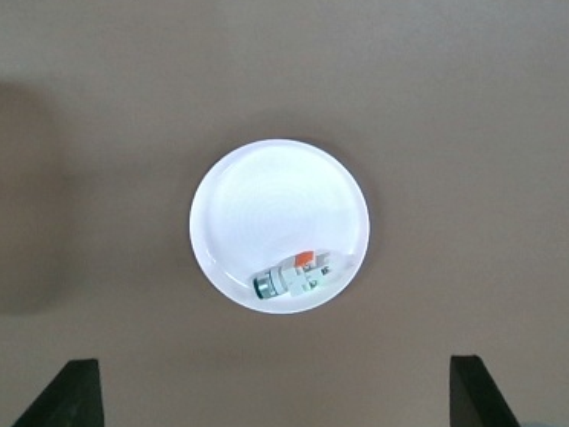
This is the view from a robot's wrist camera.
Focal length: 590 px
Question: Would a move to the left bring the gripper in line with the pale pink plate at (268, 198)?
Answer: yes

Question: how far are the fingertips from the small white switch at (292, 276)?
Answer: roughly 438 mm

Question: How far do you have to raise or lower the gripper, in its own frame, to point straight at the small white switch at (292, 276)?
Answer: down 114 mm

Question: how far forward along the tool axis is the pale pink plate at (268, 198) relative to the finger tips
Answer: roughly 446 mm

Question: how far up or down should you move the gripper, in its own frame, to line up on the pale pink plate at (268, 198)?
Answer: down 39 mm

